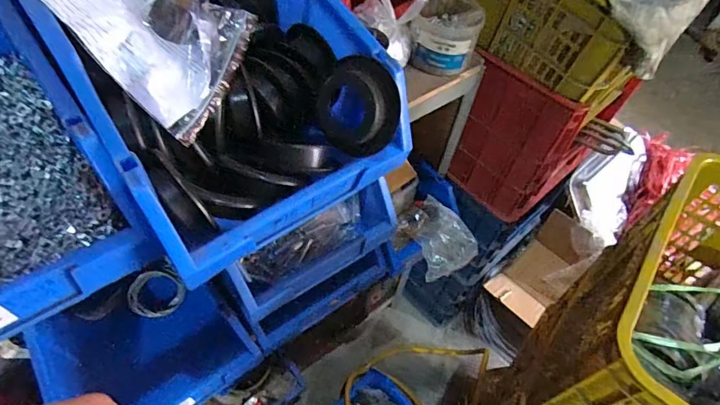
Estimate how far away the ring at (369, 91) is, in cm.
48.0
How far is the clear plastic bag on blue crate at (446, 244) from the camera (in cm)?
93.6
